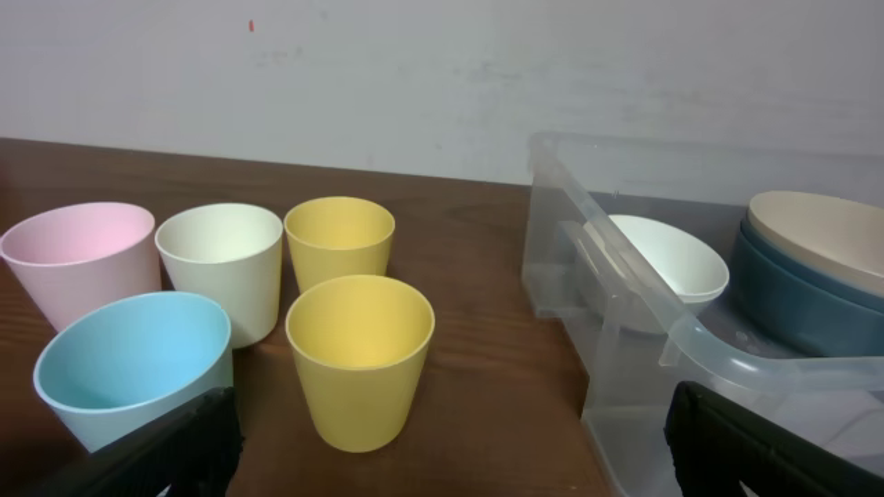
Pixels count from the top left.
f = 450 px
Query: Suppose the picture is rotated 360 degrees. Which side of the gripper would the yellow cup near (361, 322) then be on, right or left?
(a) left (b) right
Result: (a)
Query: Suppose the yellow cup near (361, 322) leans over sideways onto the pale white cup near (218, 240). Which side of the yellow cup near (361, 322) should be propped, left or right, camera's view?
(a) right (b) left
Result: (b)
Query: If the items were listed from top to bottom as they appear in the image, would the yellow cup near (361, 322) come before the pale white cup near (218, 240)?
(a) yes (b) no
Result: (b)
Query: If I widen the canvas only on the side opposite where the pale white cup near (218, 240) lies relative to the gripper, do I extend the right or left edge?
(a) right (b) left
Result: (a)
